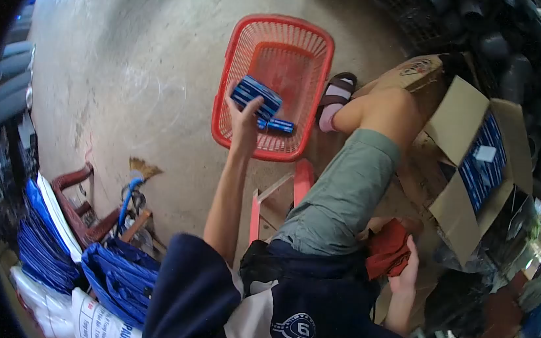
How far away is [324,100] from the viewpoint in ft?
2.460

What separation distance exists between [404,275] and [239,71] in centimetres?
77.5

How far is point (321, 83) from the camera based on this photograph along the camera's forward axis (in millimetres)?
549

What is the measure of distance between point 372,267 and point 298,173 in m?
0.470

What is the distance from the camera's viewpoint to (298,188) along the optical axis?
68.4 centimetres

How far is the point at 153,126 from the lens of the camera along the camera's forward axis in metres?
0.891

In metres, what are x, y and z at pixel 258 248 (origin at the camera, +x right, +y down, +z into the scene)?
(-0.030, 0.193, 0.462)

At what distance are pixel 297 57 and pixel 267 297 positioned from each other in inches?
31.27

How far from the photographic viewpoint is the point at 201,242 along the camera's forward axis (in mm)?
301

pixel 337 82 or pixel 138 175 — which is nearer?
pixel 337 82

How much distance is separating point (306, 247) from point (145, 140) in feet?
3.248

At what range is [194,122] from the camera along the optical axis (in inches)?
34.25

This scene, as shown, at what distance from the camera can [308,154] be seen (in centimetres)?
86.4

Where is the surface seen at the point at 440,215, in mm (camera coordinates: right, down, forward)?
(353, 99, 303)

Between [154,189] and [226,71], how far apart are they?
2.700 ft

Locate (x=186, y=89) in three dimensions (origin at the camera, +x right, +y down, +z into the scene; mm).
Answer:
(-390, -357, 814)

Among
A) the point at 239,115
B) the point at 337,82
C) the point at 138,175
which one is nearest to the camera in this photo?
the point at 239,115

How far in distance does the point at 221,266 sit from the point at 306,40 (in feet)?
3.302

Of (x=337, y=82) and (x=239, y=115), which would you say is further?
(x=337, y=82)

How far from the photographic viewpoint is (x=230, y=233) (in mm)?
374

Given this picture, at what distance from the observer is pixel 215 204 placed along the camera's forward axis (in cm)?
38.4

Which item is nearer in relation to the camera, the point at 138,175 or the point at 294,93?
the point at 294,93

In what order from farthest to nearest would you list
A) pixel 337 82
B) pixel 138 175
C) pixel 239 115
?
pixel 138 175 → pixel 337 82 → pixel 239 115
